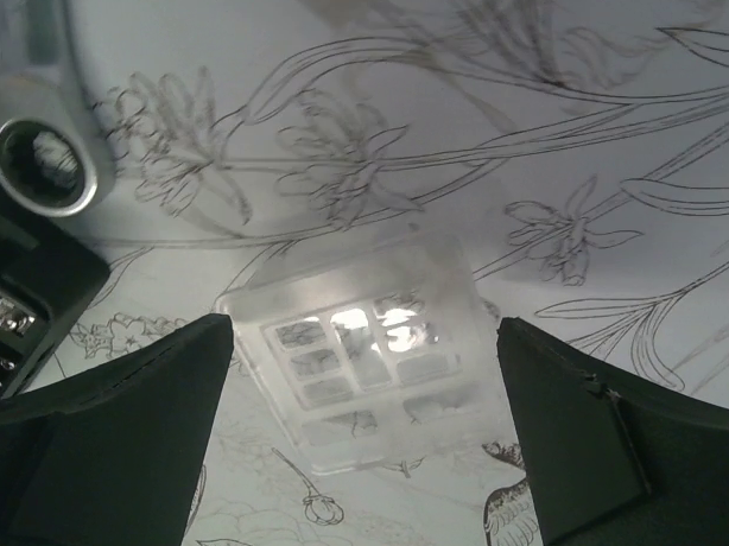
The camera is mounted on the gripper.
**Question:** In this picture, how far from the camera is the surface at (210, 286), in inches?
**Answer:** 7 in

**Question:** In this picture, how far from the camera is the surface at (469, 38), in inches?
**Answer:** 5 in

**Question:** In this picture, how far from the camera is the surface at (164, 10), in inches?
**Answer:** 5 in

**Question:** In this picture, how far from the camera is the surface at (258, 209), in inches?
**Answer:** 6 in

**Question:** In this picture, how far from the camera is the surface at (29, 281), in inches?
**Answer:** 6 in

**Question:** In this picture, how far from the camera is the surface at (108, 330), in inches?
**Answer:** 7 in

